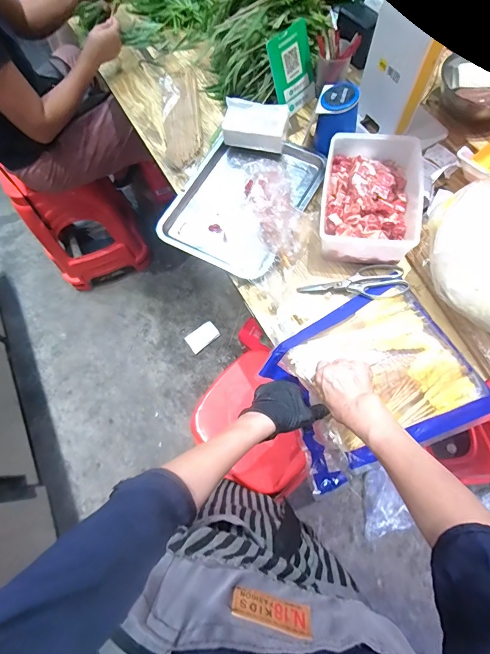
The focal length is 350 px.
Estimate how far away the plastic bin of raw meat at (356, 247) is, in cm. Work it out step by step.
Edge pixels: (370, 134), (370, 263)
Physical span ≈ 25.2 cm
Span in the image = 263 − 134 = 129 px
Depth = focal length × physical span / span in the image = 350 × 25.2 / 129 = 68.4 cm
